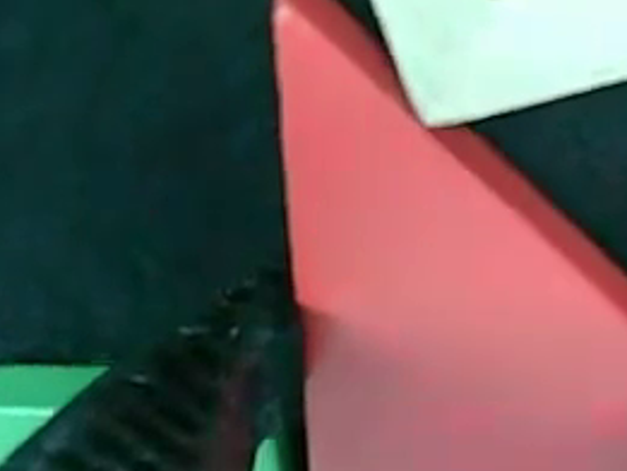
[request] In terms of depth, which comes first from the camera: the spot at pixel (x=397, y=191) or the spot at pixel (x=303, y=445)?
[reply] The spot at pixel (x=397, y=191).
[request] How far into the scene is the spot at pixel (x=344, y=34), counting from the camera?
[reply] 98 mm.
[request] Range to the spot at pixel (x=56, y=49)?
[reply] 107 mm.
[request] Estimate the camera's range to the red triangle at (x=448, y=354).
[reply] 113 mm.
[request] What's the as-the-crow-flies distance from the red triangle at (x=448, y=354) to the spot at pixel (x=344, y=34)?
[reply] 36 mm.
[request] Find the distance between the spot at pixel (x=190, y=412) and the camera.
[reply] 102 mm.
